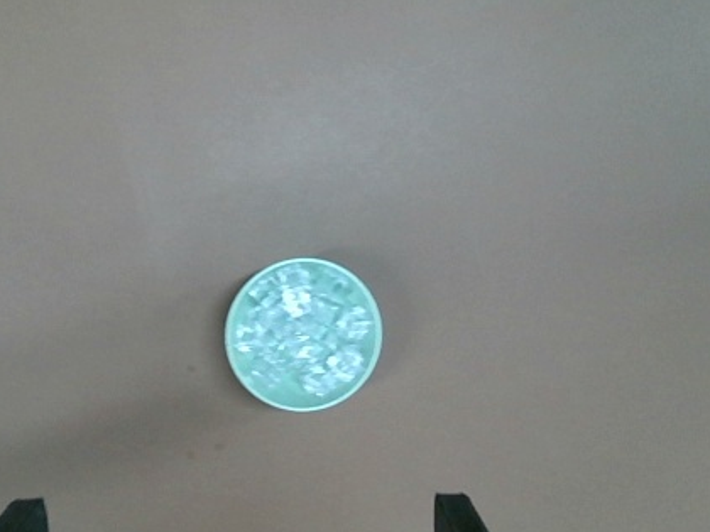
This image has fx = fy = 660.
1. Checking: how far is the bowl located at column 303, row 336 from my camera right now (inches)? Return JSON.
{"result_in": 23.0}
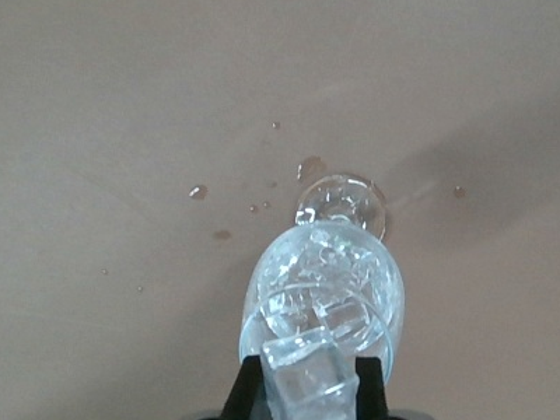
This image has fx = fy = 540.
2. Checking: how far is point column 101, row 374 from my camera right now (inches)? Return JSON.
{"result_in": 18.9}
